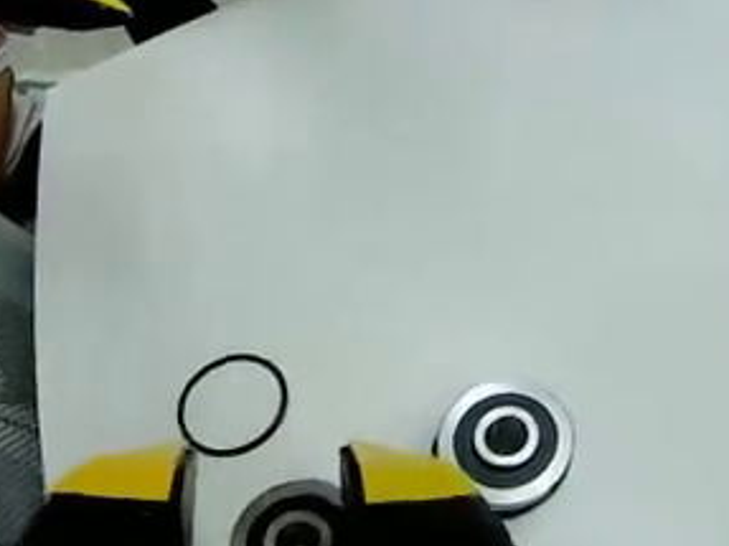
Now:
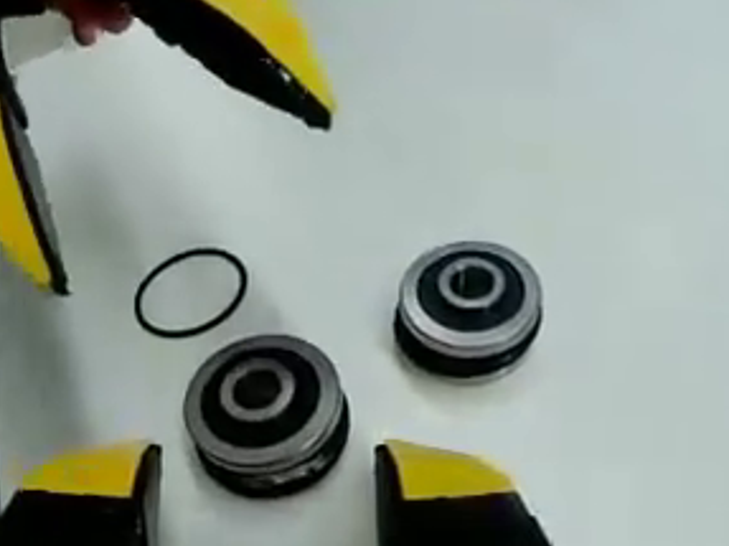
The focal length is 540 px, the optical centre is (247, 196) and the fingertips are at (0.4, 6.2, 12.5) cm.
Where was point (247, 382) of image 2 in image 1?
[289, 534]
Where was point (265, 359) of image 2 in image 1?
[304, 511]
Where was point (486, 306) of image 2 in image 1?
[520, 464]
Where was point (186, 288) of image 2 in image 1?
[228, 401]
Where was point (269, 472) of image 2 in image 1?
out of view
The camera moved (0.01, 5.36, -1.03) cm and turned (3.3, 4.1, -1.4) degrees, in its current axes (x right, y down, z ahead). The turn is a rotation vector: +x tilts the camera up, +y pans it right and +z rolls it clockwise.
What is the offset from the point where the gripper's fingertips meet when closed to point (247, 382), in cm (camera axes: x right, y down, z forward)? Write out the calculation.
In image 1: (289, 534)
Lens distortion: too large to triangulate
Depth by eye ≈ 13.6 cm
Right of the camera ≈ 0.0 cm
Down from the camera ≈ 4.9 cm
From the fingertips = (right, down, depth) − fingertips = (0.0, 4.9, 13.6) − (0.4, 6.2, 12.5) = (-0.4, -1.3, 1.1) cm
Between the fingers? maybe
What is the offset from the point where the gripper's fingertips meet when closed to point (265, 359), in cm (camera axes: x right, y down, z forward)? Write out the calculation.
In image 1: (304, 511)
Lens distortion: too large to triangulate
Depth by eye ≈ 14.1 cm
Right of the camera = (x − centre x) × depth / focal length = (265 − 247) × 14.1 / 540 = 0.5 cm
Down from the camera = (y − centre y) × depth / focal length = (359 − 196) × 14.1 / 540 = 4.3 cm
From the fingertips = (right, down, depth) − fingertips = (0.5, 4.3, 14.1) − (0.4, 6.2, 12.5) = (0.1, -1.9, 1.6) cm
Between the fingers? no
